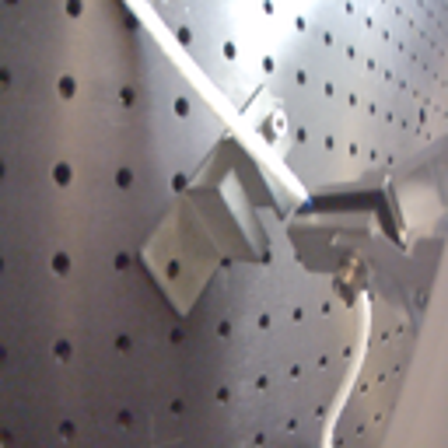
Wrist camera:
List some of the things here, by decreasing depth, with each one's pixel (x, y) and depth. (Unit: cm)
- metal screw: [274, 124]; 17.2 cm
- metal bracket: [215, 218]; 14.6 cm

